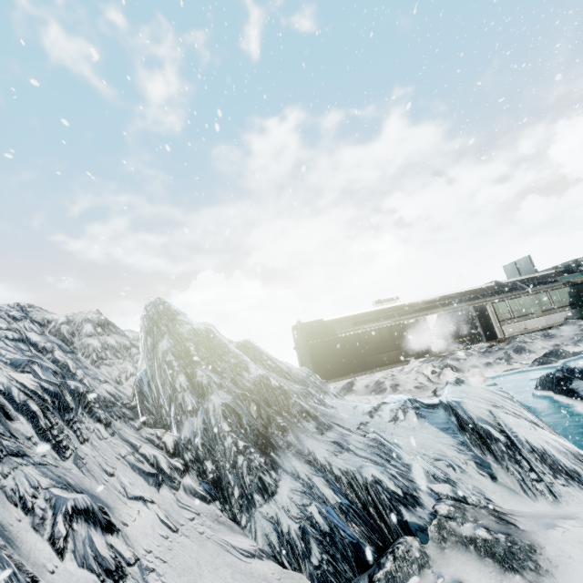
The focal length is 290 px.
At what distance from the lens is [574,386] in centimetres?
862

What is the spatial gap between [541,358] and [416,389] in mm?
7236

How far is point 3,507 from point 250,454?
2949 mm

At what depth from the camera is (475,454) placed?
5.22 meters

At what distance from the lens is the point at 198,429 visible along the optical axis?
209 inches

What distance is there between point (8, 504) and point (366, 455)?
14.8 ft

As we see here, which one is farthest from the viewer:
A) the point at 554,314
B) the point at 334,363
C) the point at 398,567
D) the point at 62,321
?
the point at 554,314

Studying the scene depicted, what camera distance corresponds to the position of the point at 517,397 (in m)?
10.8

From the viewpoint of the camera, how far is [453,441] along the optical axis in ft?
18.5

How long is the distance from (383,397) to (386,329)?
9.58 meters

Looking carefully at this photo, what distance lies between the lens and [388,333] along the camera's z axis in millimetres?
20875

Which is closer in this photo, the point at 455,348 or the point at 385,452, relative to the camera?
the point at 385,452

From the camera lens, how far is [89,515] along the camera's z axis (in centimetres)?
302

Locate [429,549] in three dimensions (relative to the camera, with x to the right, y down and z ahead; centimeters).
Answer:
(163, 305, 344)

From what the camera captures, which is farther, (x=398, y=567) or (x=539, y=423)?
(x=539, y=423)

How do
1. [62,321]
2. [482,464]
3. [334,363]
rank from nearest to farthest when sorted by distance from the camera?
[482,464], [62,321], [334,363]

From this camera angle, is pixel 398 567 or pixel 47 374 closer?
pixel 398 567

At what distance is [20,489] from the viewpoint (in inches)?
114

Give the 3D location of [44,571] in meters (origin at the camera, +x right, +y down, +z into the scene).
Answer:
(-2.08, 2.36, 2.46)

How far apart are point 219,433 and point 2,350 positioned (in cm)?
447

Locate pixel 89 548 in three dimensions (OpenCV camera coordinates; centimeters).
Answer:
(-194, 247, 280)

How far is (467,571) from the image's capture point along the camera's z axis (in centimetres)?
318

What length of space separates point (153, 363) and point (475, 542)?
6676 mm
